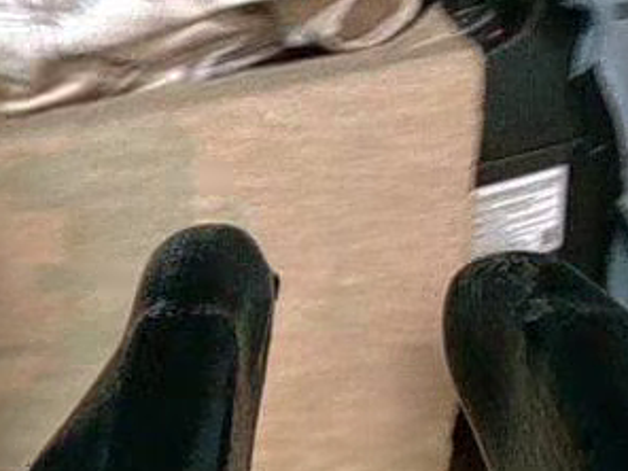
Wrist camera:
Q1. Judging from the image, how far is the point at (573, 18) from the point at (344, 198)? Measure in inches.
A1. Around 5.0 in.

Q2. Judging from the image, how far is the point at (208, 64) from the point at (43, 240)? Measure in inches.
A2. Around 4.1 in.

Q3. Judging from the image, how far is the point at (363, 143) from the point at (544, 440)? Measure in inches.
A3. Around 11.7 in.

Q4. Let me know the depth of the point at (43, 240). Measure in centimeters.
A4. Around 36.5 cm.

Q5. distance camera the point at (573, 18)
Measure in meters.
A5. Around 0.373 m.

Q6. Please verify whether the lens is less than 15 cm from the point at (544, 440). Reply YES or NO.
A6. YES.

